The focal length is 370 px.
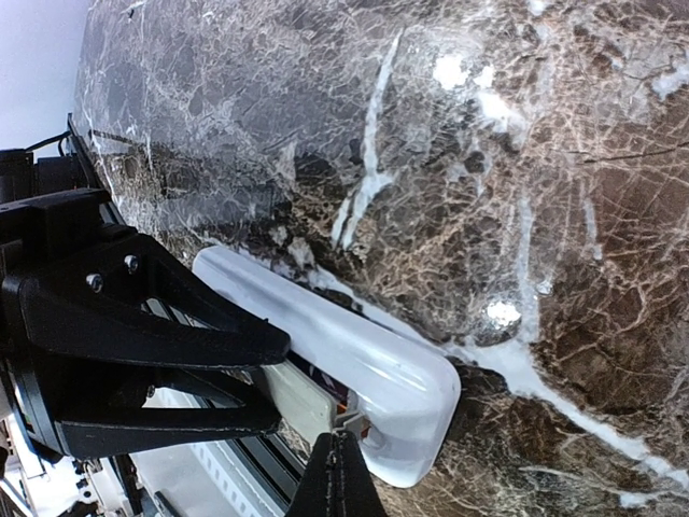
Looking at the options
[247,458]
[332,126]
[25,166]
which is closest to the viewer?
[332,126]

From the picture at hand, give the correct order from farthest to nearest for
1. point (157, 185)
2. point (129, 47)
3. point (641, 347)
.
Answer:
point (129, 47), point (157, 185), point (641, 347)

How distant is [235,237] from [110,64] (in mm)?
302

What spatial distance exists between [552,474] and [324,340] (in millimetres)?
82

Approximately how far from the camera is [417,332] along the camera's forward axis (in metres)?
0.108

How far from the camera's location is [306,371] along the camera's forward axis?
11.7 centimetres

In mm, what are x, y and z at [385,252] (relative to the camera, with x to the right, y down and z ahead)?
(16, -2, 112)

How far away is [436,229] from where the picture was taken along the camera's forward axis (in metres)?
0.099

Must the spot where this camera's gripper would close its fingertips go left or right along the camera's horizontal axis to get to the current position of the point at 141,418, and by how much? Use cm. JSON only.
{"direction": "left", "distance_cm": 6.3}

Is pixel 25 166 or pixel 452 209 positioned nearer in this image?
pixel 452 209

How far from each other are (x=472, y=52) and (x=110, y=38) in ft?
1.320

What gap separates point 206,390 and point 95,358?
0.167 ft

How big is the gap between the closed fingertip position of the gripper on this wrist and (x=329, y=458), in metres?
0.018

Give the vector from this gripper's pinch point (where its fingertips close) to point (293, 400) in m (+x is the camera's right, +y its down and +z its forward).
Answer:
(-0.013, -0.008, 0.016)

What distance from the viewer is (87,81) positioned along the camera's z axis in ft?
1.257

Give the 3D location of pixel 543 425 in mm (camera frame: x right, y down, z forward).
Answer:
(58, 46, 84)

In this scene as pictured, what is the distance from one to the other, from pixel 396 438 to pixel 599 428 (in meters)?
0.058

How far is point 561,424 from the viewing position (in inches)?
3.14

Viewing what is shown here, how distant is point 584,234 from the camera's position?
0.237ft

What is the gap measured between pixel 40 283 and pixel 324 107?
0.344 ft

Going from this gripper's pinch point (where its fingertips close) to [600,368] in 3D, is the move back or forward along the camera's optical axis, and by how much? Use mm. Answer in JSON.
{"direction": "back", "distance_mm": 21}

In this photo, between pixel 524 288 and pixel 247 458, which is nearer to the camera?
pixel 524 288

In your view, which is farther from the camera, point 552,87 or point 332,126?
point 332,126

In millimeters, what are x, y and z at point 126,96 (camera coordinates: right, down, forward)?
(-179, -140, 261)

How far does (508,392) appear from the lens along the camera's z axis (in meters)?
0.090

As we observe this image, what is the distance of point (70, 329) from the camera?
8.3 centimetres

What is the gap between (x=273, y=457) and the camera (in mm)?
180
